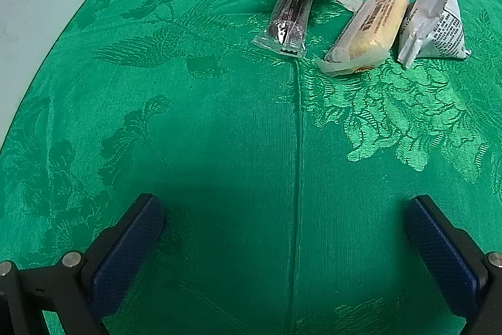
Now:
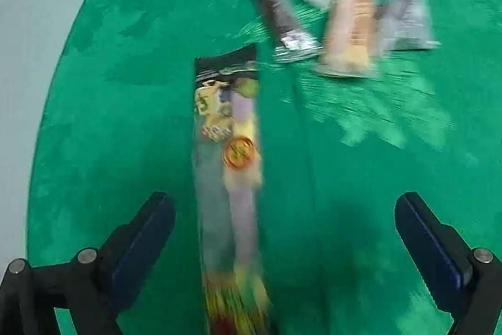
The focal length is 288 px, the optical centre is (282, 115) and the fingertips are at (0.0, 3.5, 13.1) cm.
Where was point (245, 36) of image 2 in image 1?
[250, 26]
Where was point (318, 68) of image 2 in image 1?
[326, 64]
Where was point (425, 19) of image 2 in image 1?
[459, 26]
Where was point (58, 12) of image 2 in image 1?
out of view
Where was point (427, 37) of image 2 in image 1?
[461, 45]
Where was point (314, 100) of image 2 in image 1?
[318, 102]
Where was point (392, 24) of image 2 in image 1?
[420, 25]
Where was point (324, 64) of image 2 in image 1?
[335, 60]
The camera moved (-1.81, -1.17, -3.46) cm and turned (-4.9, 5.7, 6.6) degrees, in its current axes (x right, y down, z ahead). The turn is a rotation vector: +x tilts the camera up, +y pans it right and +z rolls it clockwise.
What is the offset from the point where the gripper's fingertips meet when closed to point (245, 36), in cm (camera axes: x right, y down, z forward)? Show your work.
In image 1: (250, 26)
Lens distortion: small
Without the rotation = (250, 26) rotated by (4.9, -5.7, -6.6) degrees = (207, 3)
Shift in x = 207 − 245 = -38 px
Pixels from centre = 207 − 282 = -75 px
Depth = (focal length × move right − pixels from centre × move ahead) ÷ shift = (288 × (-1.81) − (-75) × (-3.46)) ÷ (-38) = (-521.28 − 259.5) ÷ (-38) = -780.78 ÷ (-38) = 20.5 cm
Right of the camera ≈ -2.7 cm
Down from the camera ≈ -5.8 cm
Offset = (right, down, depth) − fingertips = (-2.7, -5.8, 20.5) − (0.0, 3.5, 13.1) = (-2.7, -9.3, 7.4) cm
Would closing now pinch that exact spot? no
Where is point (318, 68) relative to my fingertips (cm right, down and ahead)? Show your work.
In image 1: (326, 64)
Lens distortion: small
Without the rotation = (326, 64) rotated by (4.9, -5.7, -6.6) degrees = (290, 36)
Shift in y = 36 − 68 = -32 px
Pixels from centre = 36 − 115 = -79 px
Depth = (focal length × move down − pixels from centre × move ahead) ÷ shift = (288 × (-1.17) − (-79) × (-3.46)) ÷ (-32) = (-336.96 − 273.34) ÷ (-32) = -610.3 ÷ (-32) = 19.1 cm
Right of the camera = (x − centre x) × depth ÷ focal length = (318 − 282) × 19.1 ÷ 288 = 2.4 cm
Down from the camera = (y − centre y) × depth ÷ focal length = (68 − 115) × 19.1 ÷ 288 = -3.1 cm
Offset = (right, down, depth) − fingertips = (2.4, -3.1, 19.1) − (0.0, 3.5, 13.1) = (2.4, -6.6, 6.0) cm
Would closing now pinch that exact spot? no
